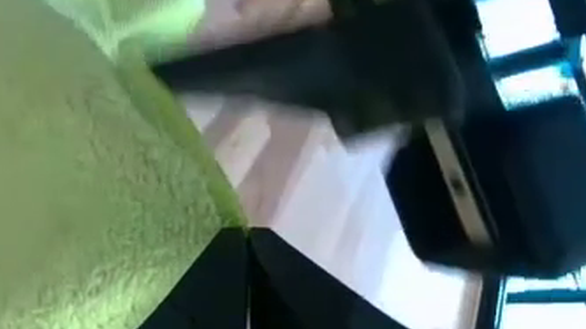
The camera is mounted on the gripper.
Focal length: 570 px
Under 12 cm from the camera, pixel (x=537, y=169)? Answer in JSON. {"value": false}
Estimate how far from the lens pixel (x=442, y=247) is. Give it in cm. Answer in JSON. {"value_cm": 19.5}
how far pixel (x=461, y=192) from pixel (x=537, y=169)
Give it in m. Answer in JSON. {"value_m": 0.021}
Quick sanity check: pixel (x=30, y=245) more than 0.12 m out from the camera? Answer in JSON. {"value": true}
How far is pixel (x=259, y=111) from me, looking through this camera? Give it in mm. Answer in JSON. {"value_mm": 408}
